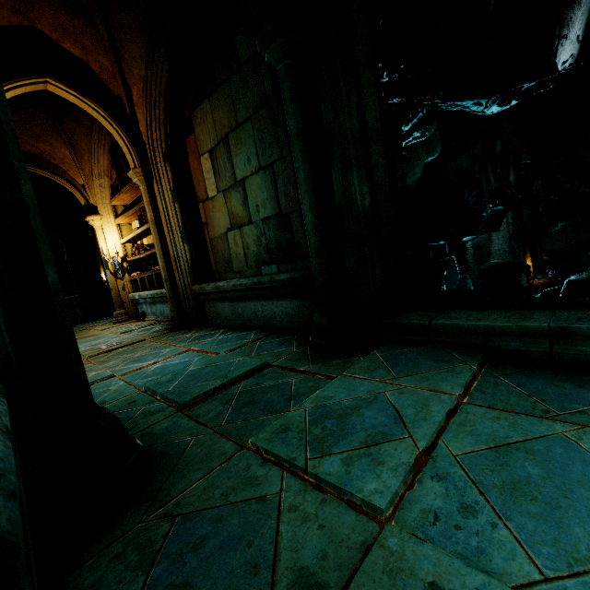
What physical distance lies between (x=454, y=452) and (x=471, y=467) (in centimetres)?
11

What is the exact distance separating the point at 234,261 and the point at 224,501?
461 centimetres

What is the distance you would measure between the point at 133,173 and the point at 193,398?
5028 mm

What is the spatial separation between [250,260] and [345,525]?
14.9 ft

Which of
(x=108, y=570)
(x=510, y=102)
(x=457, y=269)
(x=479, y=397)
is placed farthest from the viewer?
(x=457, y=269)

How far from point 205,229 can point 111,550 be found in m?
5.54

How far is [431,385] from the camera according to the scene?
2.00m

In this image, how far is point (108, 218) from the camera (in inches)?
340

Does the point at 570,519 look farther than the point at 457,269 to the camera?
No

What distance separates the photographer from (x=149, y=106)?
5.41 metres

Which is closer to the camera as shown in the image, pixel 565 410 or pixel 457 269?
pixel 565 410

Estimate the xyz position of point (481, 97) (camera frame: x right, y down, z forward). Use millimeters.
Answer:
(4852, -5140, 7668)

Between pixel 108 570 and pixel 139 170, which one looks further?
pixel 139 170

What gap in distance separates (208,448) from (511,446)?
5.35 ft

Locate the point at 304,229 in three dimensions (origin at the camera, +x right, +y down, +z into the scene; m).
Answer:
(0.11, -0.77, 3.45)

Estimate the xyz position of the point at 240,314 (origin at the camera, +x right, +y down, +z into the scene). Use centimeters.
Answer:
(-99, 36, 531)

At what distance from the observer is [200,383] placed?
280cm

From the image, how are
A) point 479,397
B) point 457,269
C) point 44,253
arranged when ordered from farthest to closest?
point 457,269 > point 479,397 > point 44,253

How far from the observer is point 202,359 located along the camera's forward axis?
3844 mm

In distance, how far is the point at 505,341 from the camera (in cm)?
240

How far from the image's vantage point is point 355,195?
3.08m

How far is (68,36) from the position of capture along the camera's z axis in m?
4.79

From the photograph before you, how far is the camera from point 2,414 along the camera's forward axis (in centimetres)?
84
